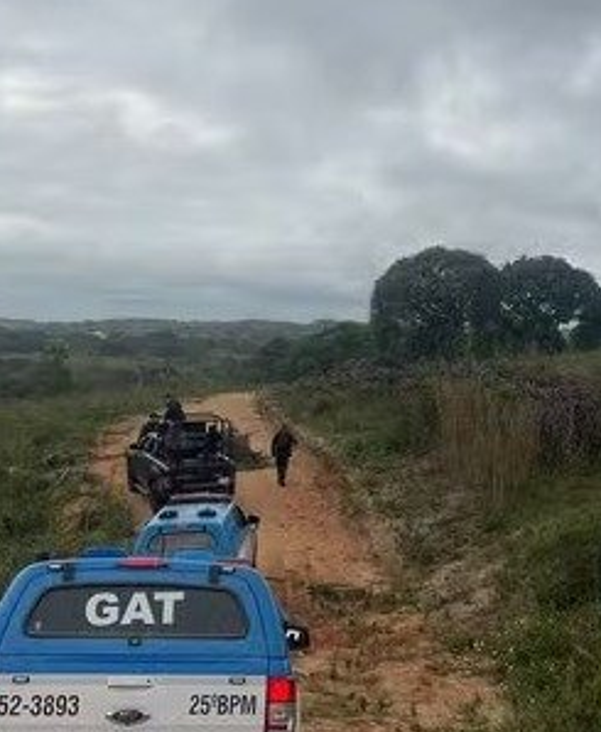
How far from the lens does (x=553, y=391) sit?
76.1ft

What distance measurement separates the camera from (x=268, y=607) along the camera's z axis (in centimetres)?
800

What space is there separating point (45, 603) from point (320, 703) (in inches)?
205

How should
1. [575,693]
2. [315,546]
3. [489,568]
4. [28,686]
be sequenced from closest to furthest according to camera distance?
[28,686] → [575,693] → [489,568] → [315,546]

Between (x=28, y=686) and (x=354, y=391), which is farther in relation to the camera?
(x=354, y=391)

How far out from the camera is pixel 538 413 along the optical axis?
73.1ft

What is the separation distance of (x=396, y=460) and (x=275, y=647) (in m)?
19.7

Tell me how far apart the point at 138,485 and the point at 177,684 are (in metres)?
16.2

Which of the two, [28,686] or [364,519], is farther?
[364,519]

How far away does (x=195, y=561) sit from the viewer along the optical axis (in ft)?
27.4

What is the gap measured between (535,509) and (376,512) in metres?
4.32

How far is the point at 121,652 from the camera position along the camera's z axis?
25.0 ft

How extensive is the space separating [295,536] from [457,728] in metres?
10.8

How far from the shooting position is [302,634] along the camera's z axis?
8700mm

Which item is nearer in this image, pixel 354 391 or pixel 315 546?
pixel 315 546

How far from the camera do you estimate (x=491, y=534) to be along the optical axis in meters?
19.9

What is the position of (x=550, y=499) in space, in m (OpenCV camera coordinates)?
(3.83, 2.05, 20.04)

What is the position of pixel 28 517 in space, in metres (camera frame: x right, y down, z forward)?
(-4.95, 2.75, 25.04)

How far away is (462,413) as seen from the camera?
81.5 ft

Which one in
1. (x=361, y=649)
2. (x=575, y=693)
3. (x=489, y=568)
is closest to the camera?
(x=575, y=693)

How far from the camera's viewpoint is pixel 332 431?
109 feet

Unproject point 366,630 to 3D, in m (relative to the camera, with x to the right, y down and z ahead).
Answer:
(0.82, 3.19, 16.18)

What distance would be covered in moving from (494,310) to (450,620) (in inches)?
1716
